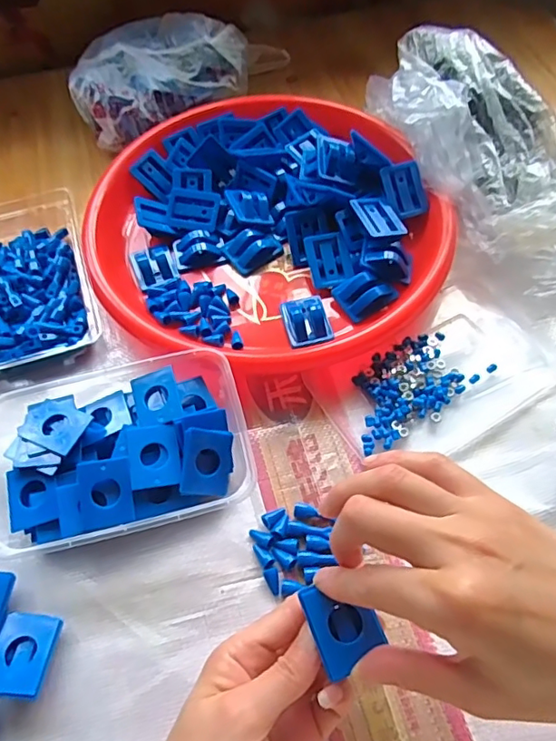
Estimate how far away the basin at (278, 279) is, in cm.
45.4
